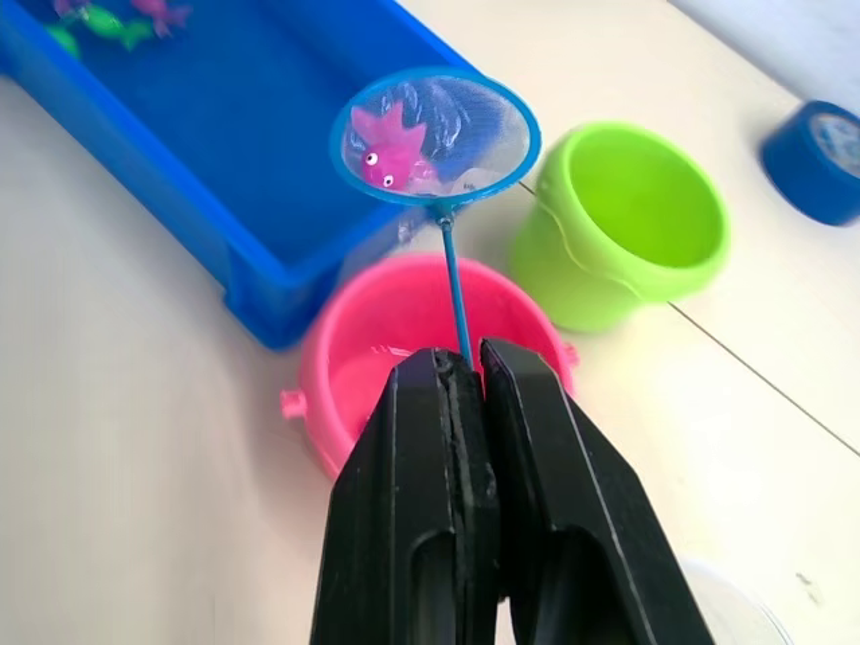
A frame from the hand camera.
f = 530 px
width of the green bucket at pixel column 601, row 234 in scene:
5in
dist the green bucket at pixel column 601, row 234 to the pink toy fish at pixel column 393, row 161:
5in
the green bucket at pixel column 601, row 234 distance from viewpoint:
11in
